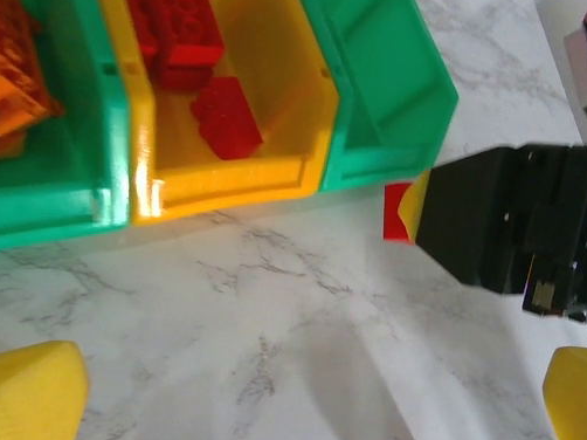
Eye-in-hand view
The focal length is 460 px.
From the camera's point of view, is point <209, 240> more than 30 inches away?
Answer:
no
Estimate the distance that separates point <242, 108> and the counter near <230, 332>. Tell me briefly.
Answer:
Close to 5.4 inches.
What's the z-distance of the counter near <230, 332> from the camera? Tell me briefly.
Answer:
Depth: 10.6 inches.
Point <532, 203> closer than point <280, 304>?
Answer:
yes
From where this photo was taken, how far away is point <370, 165>? Answer in a sentence.
Answer:
It's 12.6 inches away.
